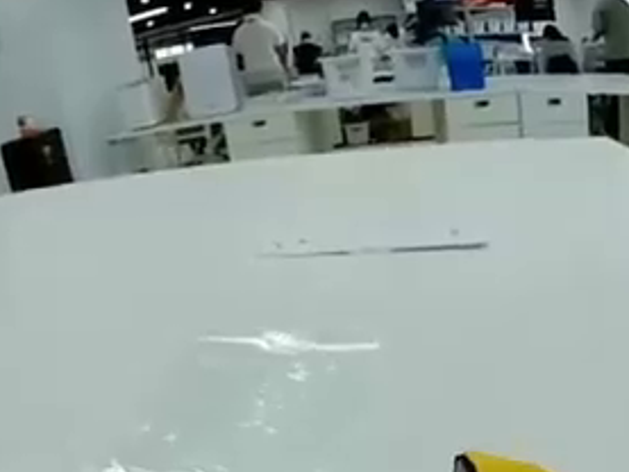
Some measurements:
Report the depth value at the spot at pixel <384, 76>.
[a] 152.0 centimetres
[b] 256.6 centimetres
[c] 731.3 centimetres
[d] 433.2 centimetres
b
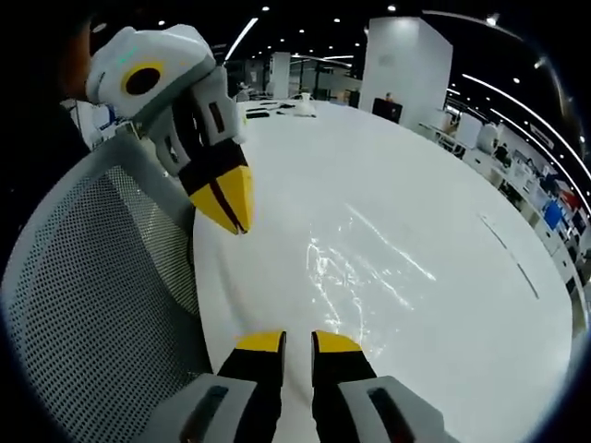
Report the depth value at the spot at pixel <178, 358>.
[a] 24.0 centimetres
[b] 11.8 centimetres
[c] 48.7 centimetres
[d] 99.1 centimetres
b
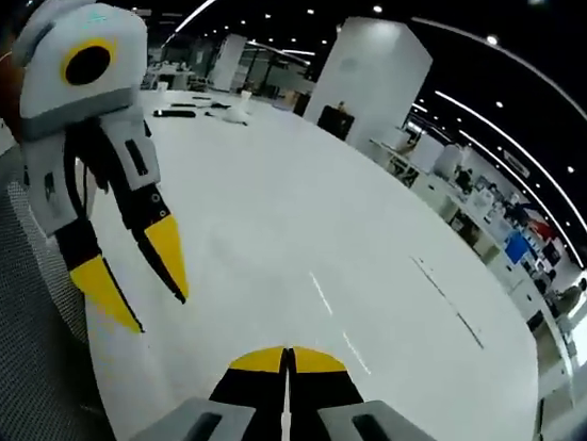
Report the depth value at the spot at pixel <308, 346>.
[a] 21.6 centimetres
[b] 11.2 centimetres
a
